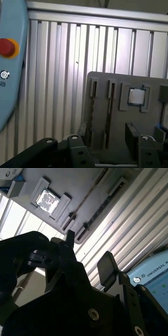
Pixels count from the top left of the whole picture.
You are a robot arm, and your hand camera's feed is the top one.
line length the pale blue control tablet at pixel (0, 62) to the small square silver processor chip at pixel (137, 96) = 27.3cm
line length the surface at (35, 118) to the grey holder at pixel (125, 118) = 19.4cm
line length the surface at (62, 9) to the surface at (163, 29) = 21.8cm
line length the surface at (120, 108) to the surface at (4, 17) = 28.0cm
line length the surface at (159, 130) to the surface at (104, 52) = 20.2cm
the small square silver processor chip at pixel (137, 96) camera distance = 29.3cm
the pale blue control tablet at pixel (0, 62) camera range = 28.0cm
